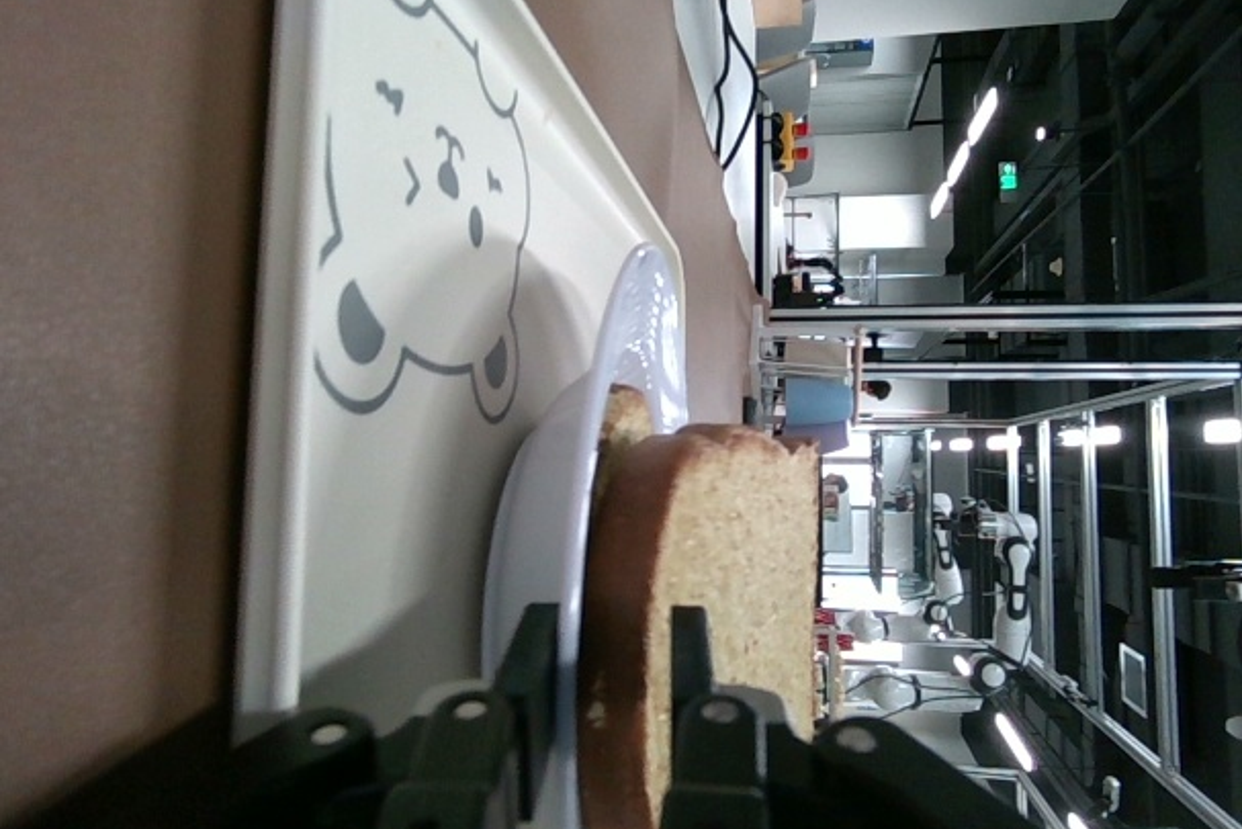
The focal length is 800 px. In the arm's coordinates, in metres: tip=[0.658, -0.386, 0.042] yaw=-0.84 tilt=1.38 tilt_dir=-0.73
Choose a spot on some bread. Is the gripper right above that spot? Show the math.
Bread: pixel (706, 516)
Going straight down, the gripper lands at: (611, 677)
Gap right in the image ≈ 0.032 m
Gap up in the image ≈ 0.029 m
Image right, in the arm's axes = (cos(yaw), sin(yaw)) = (cos(-0.84), sin(-0.84)) = (0.667, -0.745)
Image up, in the arm's axes = (-sin(yaw), cos(yaw)) = (0.745, 0.667)
Move = gap right × image right + gap up × image up = 0.032 × (0.667, -0.745) + 0.029 × (0.745, 0.667) = (0.043, -0.004) m
Target = tip + move = (0.658, -0.386) + (0.043, -0.004) = (0.701, -0.390) m
Distance to move = √(0.043² + (-0.004)²) = 0.043 m
Lined up (within 0.02 m)? 0.043 ≥ 0.02, so no
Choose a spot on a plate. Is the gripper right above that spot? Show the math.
Plate: pixel (539, 543)
Going straight down, the gripper lands at: (611, 677)
Gap right in the image ≈ 0.006 m, after correcting for the viewing angle (in raw pixels, the point is left of the landing spot)
Gap up in the image ≈ 0.027 m
Image right, in the arm's axes = (cos(yaw), sin(yaw)) = (cos(-0.84), sin(-0.84)) = (0.667, -0.745)
Image up, in the arm's axes = (-sin(yaw), cos(yaw)) = (0.745, 0.667)
Move = gap right × image right + gap up × image up = 0.006 × (0.667, -0.745) + 0.027 × (0.745, 0.667) = (0.024, 0.014) m
Target = tip + move = (0.658, -0.386) + (0.024, 0.014) = (0.682, -0.372) m
Distance to move = √(0.024² + 0.014²) = 0.028 m
Lined up (within 0.02 m)? 0.028 ≥ 0.02, so no
